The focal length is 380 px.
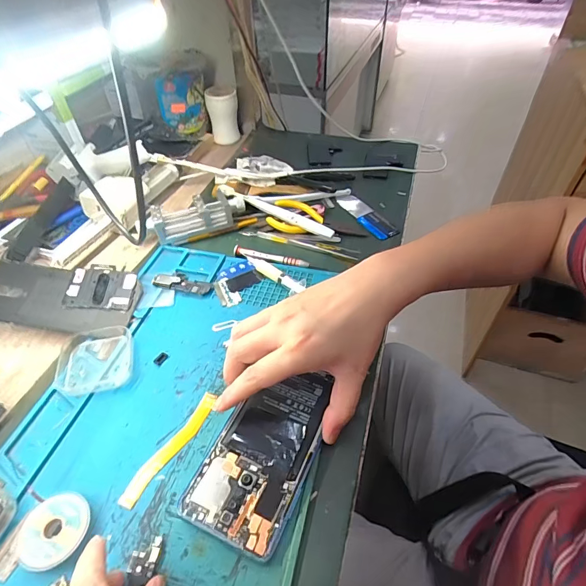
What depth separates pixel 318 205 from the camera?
20.22 inches

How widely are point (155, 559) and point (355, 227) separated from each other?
0.394m

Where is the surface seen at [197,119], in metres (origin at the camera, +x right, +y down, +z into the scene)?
(-0.162, -0.294, 0.641)

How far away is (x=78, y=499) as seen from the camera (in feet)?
0.886

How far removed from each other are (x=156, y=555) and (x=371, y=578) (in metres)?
0.269

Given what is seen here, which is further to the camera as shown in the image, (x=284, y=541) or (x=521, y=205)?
(x=521, y=205)

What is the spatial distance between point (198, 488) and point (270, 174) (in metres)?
0.444

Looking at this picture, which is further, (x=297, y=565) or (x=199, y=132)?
(x=199, y=132)

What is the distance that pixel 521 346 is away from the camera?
1104 millimetres

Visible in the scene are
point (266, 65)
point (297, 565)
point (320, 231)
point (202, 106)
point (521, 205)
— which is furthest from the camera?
point (266, 65)

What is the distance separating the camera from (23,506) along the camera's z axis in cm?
27.8

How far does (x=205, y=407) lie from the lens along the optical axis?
0.324 m

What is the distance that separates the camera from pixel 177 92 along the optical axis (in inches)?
23.42

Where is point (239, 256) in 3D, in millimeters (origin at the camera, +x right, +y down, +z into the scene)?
(-64, -44, 458)

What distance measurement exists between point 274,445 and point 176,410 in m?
0.094

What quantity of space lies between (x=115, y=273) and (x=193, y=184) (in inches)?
9.02

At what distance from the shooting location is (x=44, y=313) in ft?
1.257

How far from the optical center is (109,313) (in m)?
0.393

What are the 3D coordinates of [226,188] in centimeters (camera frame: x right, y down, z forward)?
(-9.2, -14.5, 52.0)

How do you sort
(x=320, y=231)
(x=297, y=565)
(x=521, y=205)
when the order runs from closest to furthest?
(x=297, y=565) → (x=521, y=205) → (x=320, y=231)

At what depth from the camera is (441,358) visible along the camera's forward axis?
4.182 feet

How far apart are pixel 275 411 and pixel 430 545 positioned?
0.331m

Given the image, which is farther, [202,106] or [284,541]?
[202,106]
